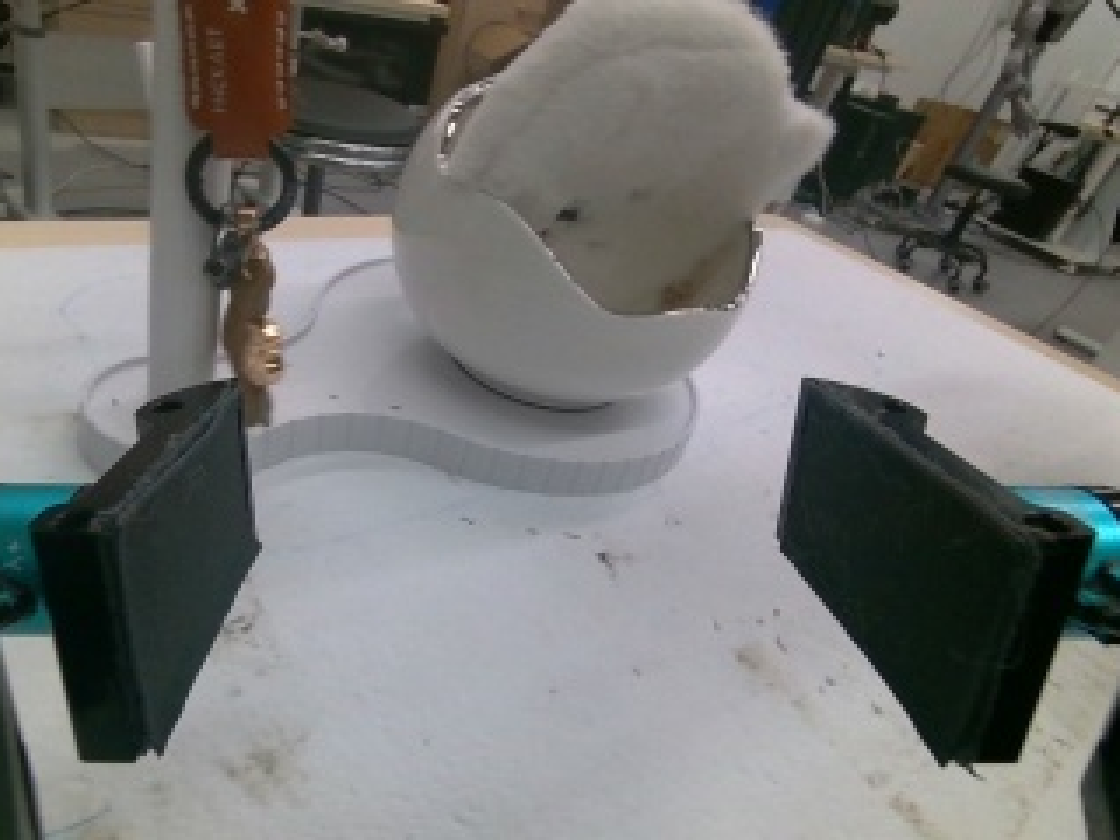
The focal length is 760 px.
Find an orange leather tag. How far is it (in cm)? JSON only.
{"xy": [253, 96], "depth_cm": 18.1}
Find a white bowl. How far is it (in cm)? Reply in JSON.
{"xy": [568, 355], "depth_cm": 25.6}
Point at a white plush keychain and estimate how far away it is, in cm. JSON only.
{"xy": [638, 134], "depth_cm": 24.1}
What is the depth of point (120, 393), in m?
0.244
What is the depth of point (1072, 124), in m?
3.809
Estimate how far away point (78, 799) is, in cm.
15.1
